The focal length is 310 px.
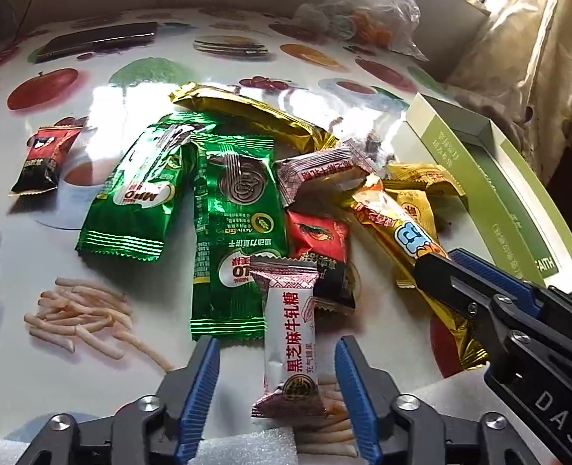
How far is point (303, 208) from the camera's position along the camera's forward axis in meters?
0.189

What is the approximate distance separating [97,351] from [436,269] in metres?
0.158

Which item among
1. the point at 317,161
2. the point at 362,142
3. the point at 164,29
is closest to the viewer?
the point at 317,161

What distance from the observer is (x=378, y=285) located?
0.567ft

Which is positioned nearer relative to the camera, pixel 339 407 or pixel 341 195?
pixel 339 407

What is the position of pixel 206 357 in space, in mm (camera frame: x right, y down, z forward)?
(-27, 43, 98)

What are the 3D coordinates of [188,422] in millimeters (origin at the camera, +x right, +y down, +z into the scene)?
(-26, 49, 67)

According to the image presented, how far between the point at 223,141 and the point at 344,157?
77 mm

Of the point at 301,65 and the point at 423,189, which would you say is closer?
the point at 423,189

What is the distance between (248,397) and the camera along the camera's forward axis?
0.121 metres

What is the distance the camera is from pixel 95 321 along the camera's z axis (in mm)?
121

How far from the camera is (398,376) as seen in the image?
0.142 meters

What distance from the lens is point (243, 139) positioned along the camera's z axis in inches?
7.74

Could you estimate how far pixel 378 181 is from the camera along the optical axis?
0.631 ft

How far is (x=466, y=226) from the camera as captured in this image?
231mm

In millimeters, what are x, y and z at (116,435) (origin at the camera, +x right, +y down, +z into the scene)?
(-42, 49, 55)

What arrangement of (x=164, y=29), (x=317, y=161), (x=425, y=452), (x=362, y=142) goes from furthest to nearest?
(x=164, y=29) → (x=362, y=142) → (x=317, y=161) → (x=425, y=452)

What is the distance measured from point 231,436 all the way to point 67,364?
0.269 feet

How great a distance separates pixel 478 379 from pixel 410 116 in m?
0.265

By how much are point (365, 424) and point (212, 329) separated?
8.2 cm

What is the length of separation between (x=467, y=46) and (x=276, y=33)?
0.583 metres

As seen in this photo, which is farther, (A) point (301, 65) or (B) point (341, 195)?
(A) point (301, 65)

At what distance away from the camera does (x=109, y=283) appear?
0.134 meters
